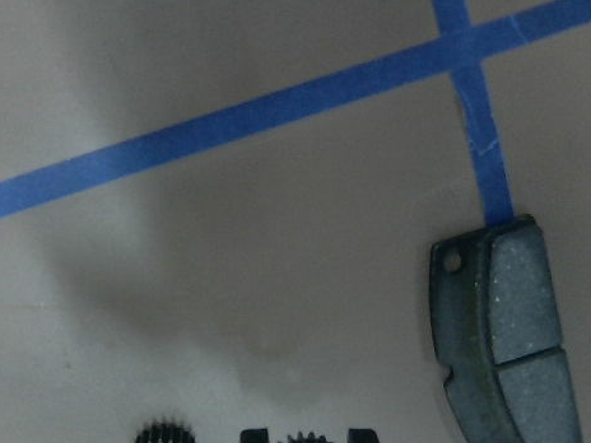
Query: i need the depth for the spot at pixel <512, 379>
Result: Approximately 195 mm.
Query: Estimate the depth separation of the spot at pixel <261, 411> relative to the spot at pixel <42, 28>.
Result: 28 mm, approximately.
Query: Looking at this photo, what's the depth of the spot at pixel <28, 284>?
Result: Roughly 176 mm from the viewpoint.
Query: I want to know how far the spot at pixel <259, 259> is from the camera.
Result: Roughly 185 mm.
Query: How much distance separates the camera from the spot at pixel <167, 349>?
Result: Around 185 mm.
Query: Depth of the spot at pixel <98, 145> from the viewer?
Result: Roughly 172 mm.
